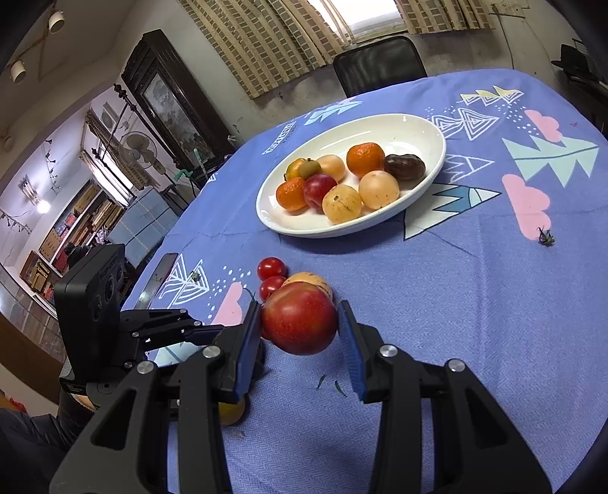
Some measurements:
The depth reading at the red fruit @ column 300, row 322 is 104 mm.
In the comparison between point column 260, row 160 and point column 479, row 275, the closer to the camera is point column 479, row 275.
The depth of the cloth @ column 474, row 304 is 123 mm.
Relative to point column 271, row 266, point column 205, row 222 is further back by 218 mm.
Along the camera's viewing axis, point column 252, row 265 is 281 mm out.
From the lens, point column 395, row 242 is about 197 mm away.
